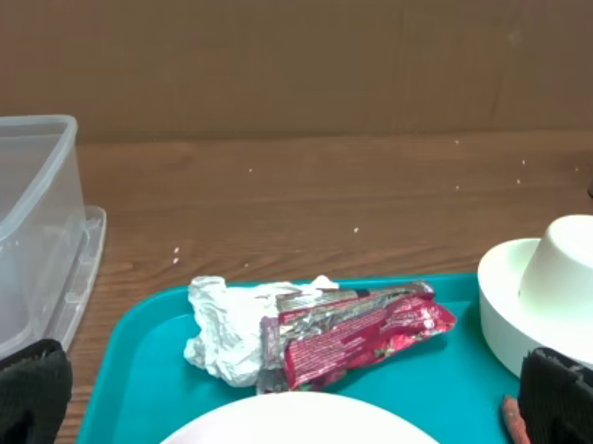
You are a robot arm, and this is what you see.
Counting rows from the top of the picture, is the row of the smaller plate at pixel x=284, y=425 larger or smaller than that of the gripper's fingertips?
larger
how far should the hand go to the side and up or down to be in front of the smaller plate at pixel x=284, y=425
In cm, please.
left by 0.6, down by 13.8
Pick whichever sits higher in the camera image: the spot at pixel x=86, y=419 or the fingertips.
the fingertips
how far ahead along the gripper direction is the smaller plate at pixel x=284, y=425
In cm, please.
9.5
